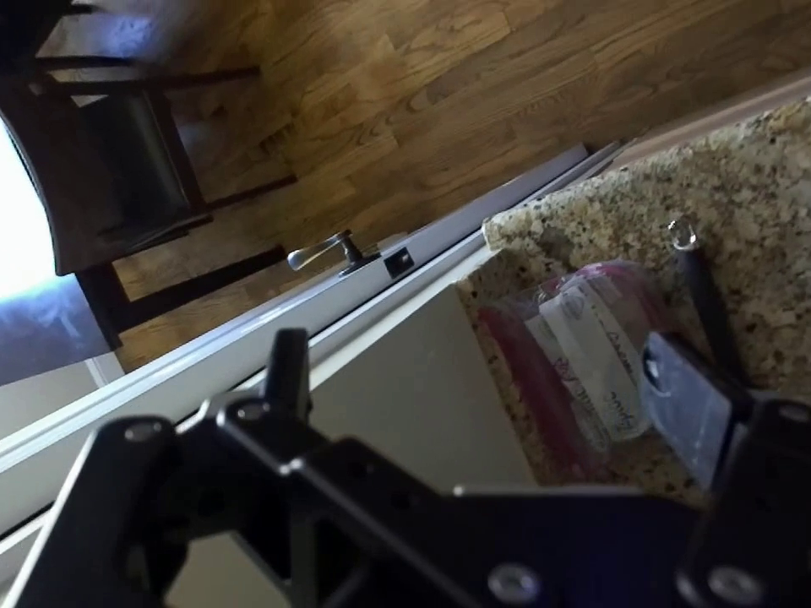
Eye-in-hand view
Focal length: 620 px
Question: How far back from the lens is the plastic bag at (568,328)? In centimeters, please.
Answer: Approx. 59.5 cm.

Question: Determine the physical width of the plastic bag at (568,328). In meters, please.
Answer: Approx. 0.163 m.

